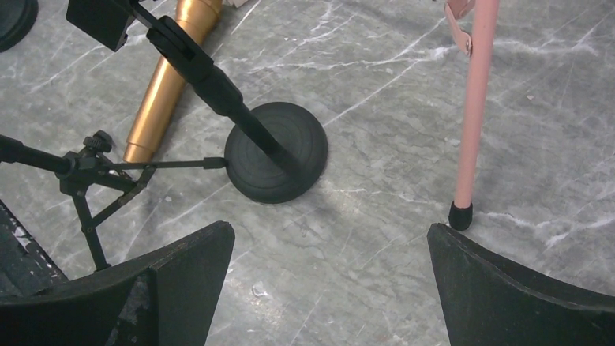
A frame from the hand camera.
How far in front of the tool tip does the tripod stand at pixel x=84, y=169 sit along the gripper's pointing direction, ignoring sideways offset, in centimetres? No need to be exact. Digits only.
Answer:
12
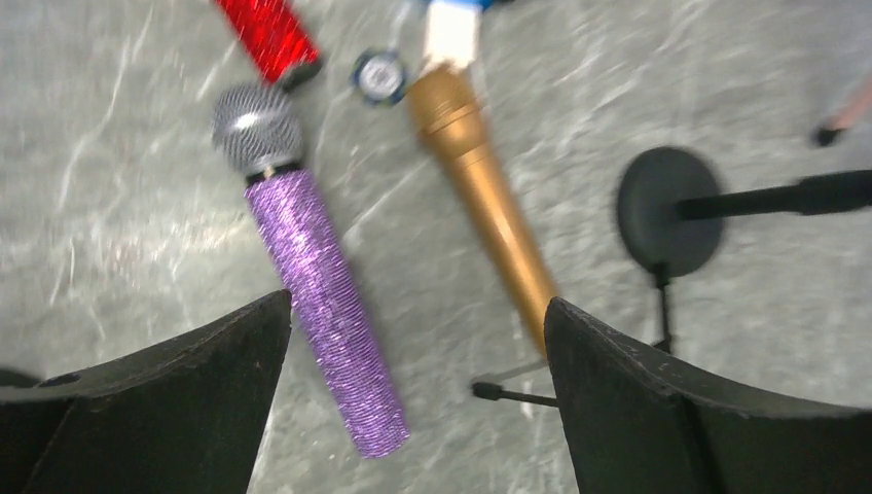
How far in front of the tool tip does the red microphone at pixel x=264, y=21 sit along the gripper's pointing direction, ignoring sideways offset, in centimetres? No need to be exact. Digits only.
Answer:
19
